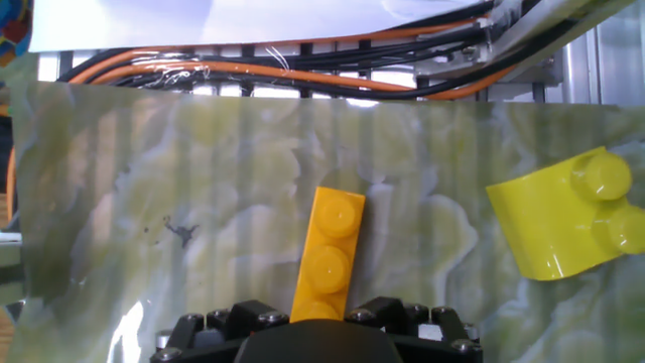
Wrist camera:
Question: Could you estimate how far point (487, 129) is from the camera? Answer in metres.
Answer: ~0.308 m.

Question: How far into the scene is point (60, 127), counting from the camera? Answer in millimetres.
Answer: ~245 mm.

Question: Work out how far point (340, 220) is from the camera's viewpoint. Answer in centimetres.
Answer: ~26.2 cm.

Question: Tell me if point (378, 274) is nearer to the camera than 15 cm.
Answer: Nope.

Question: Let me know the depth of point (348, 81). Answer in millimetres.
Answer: ~302 mm.

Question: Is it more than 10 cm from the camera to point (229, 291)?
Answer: Yep.

